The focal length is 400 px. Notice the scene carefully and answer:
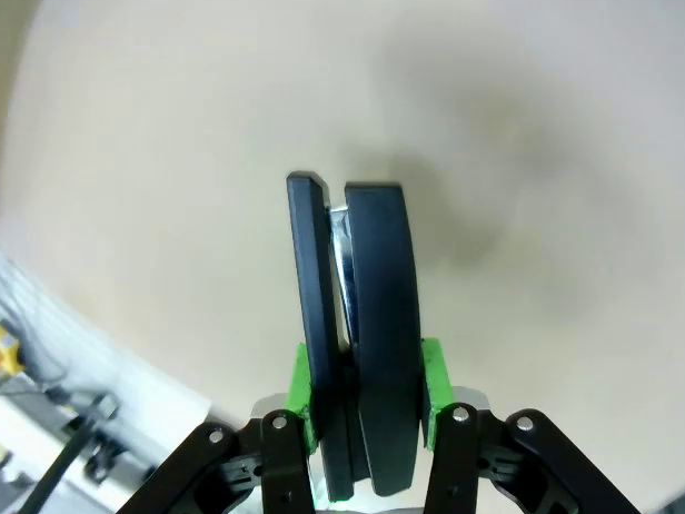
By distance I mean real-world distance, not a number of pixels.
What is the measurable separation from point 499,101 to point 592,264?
0.101 m

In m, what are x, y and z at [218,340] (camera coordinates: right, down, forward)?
(-0.087, 0.058, 0.269)

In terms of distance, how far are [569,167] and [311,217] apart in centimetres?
13.5

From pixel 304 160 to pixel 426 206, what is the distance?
0.065m

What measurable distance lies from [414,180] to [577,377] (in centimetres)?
17.1

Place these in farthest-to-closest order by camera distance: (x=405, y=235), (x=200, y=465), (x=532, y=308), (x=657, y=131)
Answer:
(x=532, y=308) > (x=657, y=131) > (x=405, y=235) > (x=200, y=465)

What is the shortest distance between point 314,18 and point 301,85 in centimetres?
3.3

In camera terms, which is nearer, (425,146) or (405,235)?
(405,235)

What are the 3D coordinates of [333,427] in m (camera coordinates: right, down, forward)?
(-0.003, 0.056, 0.126)

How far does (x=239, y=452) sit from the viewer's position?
0.096 metres

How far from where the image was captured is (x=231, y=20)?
17.1 centimetres

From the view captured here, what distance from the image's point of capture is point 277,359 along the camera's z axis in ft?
0.874

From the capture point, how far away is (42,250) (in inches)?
10.69

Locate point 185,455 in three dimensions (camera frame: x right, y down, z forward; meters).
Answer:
(-0.041, 0.051, 0.091)

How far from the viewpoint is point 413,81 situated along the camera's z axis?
17.0 centimetres

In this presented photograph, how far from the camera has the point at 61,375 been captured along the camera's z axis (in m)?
0.597

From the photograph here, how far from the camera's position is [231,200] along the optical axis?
8.54 inches

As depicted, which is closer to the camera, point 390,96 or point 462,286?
point 390,96

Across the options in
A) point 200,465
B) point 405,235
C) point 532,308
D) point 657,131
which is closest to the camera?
point 200,465

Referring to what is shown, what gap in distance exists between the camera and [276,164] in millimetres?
202

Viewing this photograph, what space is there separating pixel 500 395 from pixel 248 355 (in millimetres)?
174

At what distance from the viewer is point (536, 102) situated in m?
0.162

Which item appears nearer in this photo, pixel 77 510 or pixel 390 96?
pixel 390 96
